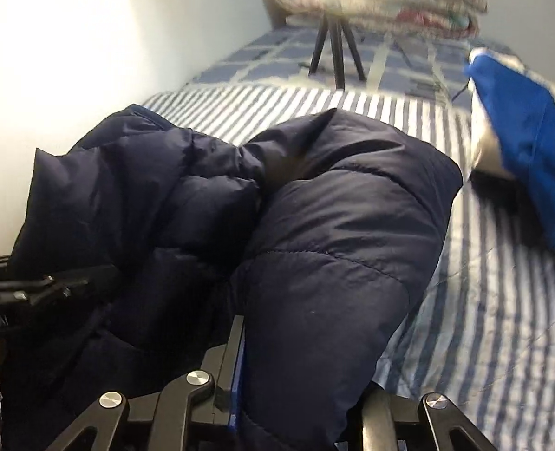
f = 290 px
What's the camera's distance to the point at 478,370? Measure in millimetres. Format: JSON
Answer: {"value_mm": 170}
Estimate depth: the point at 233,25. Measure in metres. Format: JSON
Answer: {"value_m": 0.62}
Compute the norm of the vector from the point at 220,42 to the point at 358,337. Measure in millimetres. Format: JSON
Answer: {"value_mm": 745}
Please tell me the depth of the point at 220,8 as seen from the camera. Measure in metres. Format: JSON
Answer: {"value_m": 0.55}
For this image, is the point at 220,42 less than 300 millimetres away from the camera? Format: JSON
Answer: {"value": false}
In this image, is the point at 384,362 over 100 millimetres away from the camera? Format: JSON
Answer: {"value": true}
